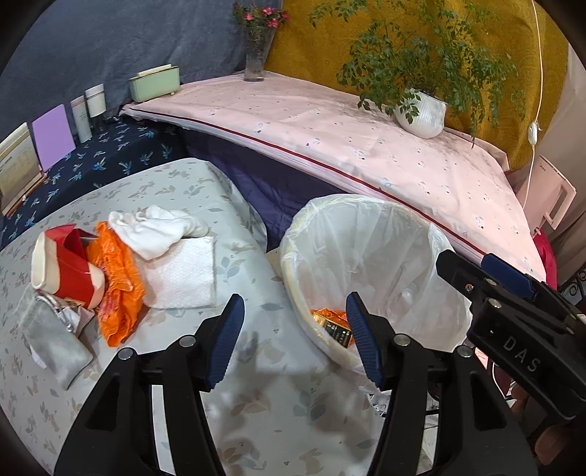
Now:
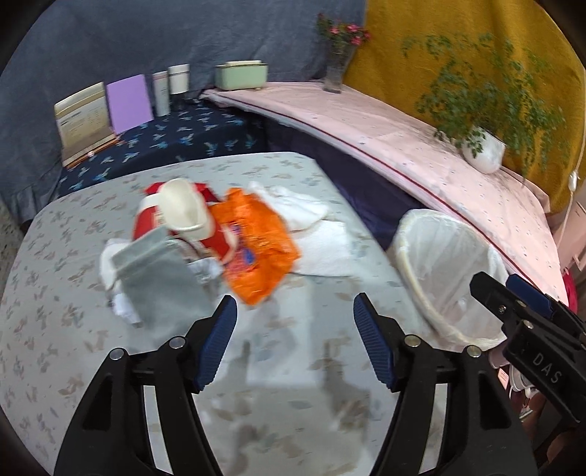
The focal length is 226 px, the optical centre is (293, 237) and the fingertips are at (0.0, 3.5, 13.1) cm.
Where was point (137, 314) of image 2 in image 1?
[42, 361]
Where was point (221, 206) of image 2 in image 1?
[97, 242]
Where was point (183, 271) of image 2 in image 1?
[54, 321]
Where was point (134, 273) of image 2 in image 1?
[29, 327]
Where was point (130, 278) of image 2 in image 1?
[28, 331]
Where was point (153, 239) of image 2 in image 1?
[28, 296]
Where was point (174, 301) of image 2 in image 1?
[60, 347]
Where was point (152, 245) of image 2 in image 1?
[29, 301]
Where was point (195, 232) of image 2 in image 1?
[45, 288]
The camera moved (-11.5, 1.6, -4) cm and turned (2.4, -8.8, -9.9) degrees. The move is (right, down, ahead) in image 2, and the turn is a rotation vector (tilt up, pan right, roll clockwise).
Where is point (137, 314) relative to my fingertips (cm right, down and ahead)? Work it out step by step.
In image 1: (42, 361)
Lens distortion: too large to triangulate
Estimated depth ≈ 16.0 cm
Right of the camera ≈ -14.2 cm
Down from the camera ≈ 7.0 cm
Offset = (right, down, depth) − fingertips = (-14.2, 7.0, 16.0) − (0.0, 3.5, 13.1) = (-14.2, 3.5, 2.9) cm
If I closed now, would that point be between the fingertips? no
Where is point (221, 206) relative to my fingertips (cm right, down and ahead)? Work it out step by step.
In image 1: (97, 242)
Lens distortion: too large to triangulate
Estimated depth ≈ 26.9 cm
Right of the camera ≈ -9.0 cm
Down from the camera ≈ -3.9 cm
Offset = (right, down, depth) − fingertips = (-9.0, -3.9, 26.9) − (0.0, 3.5, 13.1) = (-9.0, -7.4, 13.8) cm
If I closed now, would that point be between the fingertips? no
